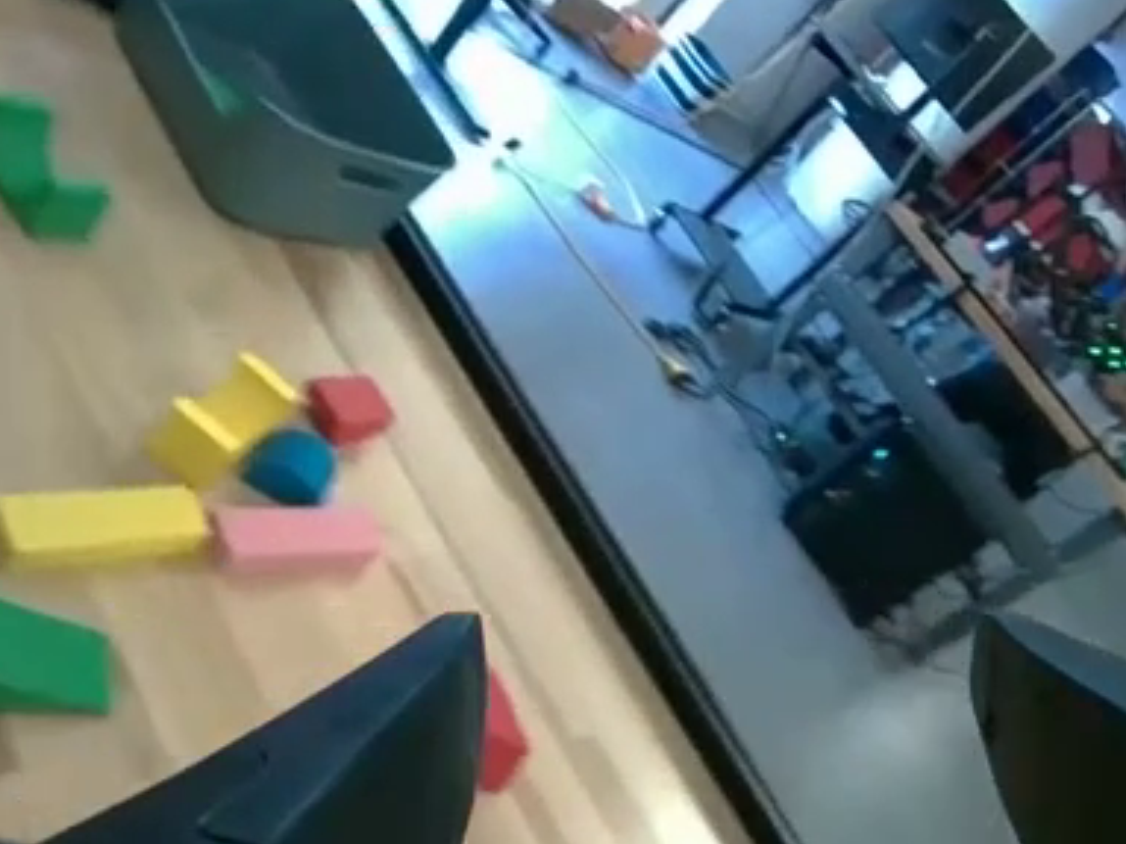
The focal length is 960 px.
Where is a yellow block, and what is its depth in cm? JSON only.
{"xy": [124, 524], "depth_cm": 35.3}
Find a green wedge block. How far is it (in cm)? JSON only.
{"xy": [7, 660], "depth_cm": 29.1}
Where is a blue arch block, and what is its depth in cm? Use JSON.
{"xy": [289, 466], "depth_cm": 42.4}
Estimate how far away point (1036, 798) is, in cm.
9.2
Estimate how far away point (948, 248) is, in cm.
305.5
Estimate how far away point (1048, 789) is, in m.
0.090
